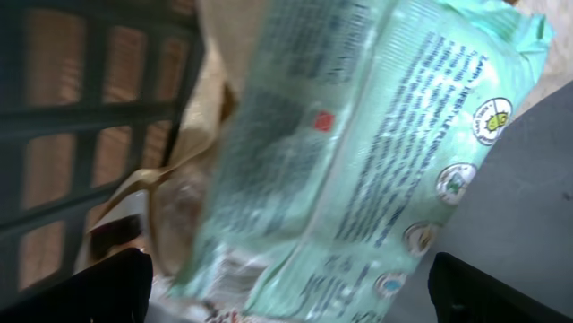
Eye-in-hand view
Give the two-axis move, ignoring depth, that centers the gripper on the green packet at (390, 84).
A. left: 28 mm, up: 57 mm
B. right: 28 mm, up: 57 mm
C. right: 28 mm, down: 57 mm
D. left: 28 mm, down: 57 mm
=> B
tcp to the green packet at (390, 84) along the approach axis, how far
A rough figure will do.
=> 6 mm
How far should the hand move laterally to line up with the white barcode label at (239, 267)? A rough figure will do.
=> left: 14 mm
